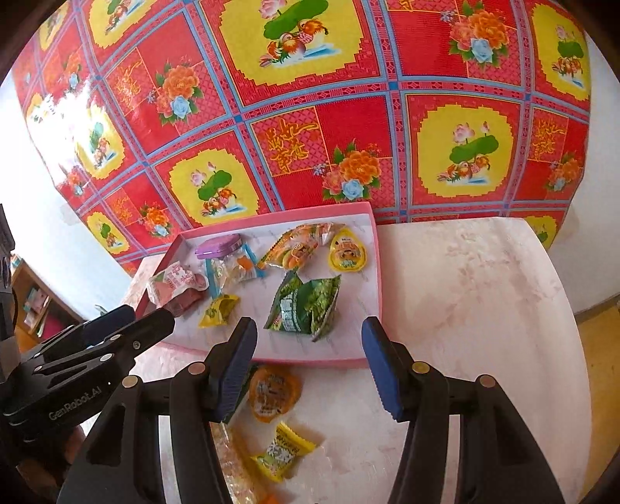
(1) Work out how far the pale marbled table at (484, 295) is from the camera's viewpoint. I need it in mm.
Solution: 171mm.
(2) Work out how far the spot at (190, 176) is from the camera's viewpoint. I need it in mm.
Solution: 252mm.
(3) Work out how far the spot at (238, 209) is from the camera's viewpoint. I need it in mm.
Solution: 287mm.
